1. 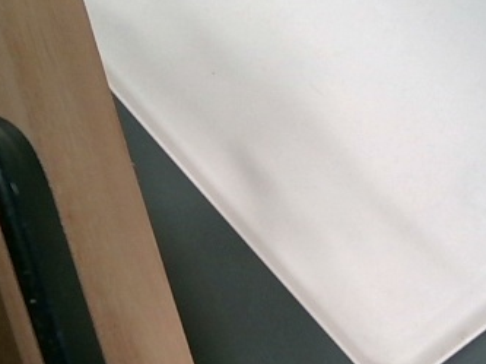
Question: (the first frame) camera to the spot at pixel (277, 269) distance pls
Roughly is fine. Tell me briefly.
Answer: 15 in from the camera.

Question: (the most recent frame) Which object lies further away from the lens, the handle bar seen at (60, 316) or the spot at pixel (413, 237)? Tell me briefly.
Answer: My answer is the spot at pixel (413, 237).

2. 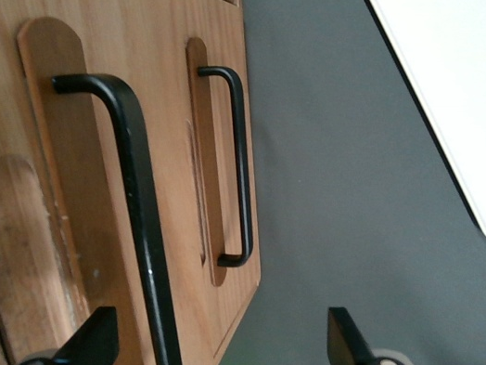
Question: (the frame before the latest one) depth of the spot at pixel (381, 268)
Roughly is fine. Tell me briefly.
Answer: The depth is 14 in.

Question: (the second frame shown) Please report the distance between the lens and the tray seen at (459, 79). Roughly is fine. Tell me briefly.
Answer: Estimated at 13 in.

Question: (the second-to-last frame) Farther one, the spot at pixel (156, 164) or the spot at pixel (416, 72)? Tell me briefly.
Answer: The spot at pixel (156, 164).

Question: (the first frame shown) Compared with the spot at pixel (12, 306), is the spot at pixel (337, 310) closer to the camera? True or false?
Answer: False

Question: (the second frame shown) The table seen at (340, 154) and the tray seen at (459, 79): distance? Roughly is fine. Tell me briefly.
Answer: Around 5 in, point to point.

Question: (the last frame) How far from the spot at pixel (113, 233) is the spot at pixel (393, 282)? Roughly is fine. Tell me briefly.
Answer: About 14 in.

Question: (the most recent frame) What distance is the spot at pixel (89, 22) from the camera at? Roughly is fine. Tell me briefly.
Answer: I'd say 6 in.

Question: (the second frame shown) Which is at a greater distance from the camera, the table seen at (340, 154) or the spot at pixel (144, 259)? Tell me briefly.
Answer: The table seen at (340, 154) is farther.

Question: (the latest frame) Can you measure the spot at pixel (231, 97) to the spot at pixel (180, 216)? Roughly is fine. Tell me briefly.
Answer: roughly 4 in

